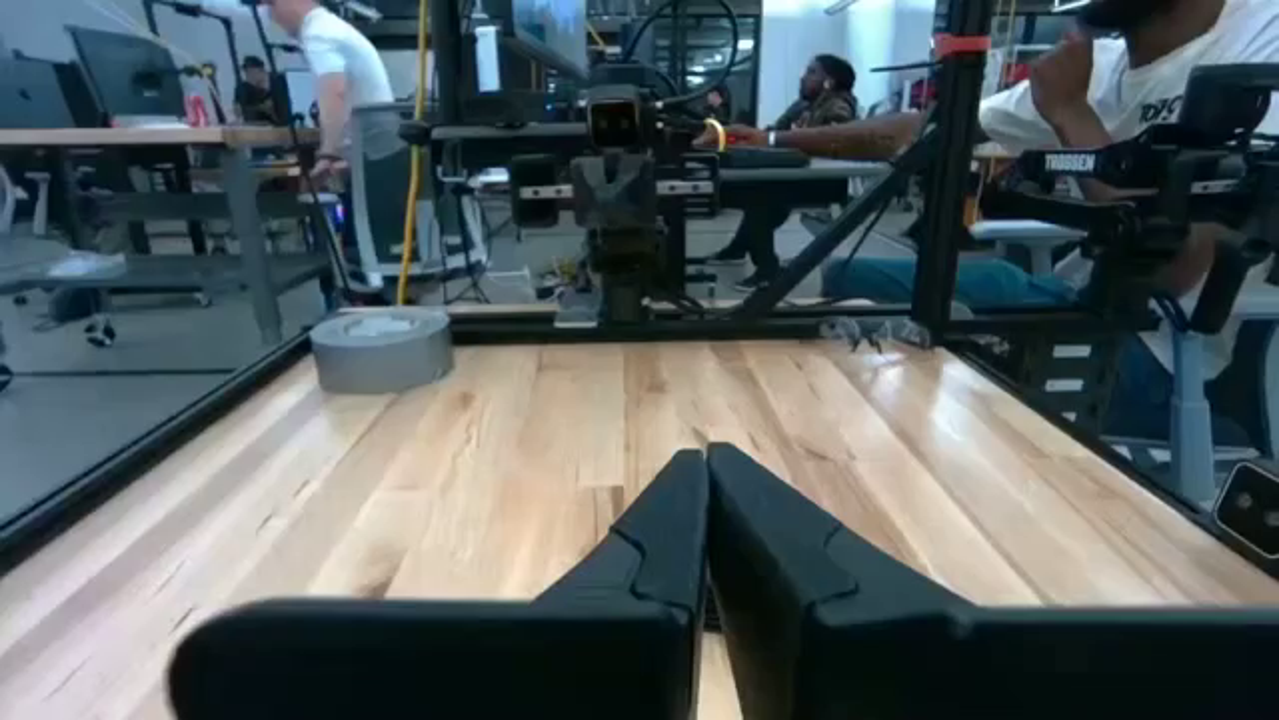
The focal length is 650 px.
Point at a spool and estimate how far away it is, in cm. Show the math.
Location: (380, 349)
Opposite edges: (315, 359), (450, 343)
Size in pixels = √((450 − 315)² + (359 − 343)²) = 136 px
True size ≈ 12.9 cm
Distance from the camera = focal length × true size ÷ size in pixels = 650 × 12.9 ÷ 136 = 61.7 cm
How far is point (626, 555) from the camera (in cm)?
6.7
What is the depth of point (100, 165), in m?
2.71
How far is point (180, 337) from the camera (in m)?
2.81
